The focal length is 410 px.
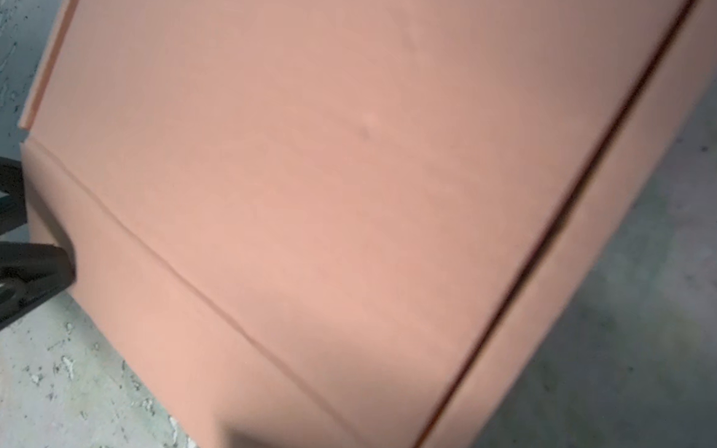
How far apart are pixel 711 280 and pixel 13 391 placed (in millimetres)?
247

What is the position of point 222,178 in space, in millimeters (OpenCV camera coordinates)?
(-32, -10, 93)

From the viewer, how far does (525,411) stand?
0.347ft

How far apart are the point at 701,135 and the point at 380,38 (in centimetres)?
7.7

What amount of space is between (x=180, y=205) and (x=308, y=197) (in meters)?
0.037

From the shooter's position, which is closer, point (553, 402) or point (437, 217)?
point (437, 217)

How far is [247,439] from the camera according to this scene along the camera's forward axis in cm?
9.1

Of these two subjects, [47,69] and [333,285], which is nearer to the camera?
[333,285]

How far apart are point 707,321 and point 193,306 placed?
0.376ft

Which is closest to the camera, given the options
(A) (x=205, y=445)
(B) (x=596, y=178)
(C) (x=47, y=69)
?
(B) (x=596, y=178)

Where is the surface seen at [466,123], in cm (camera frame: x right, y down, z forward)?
(1.8, -1.6, 7.3)

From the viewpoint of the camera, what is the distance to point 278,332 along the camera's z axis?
0.086m

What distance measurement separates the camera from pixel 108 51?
113 mm

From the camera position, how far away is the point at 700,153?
0.103 m

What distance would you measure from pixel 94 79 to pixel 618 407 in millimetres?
158

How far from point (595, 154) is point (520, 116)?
0.012 metres

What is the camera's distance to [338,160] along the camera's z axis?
0.268 ft

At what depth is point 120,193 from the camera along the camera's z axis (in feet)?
0.360

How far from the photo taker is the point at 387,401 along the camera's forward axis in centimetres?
7.6

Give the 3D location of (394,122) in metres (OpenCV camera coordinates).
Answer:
(0.006, -0.017, 0.078)

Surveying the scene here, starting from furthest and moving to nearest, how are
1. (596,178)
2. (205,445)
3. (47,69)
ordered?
(47,69), (205,445), (596,178)

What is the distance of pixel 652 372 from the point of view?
100mm
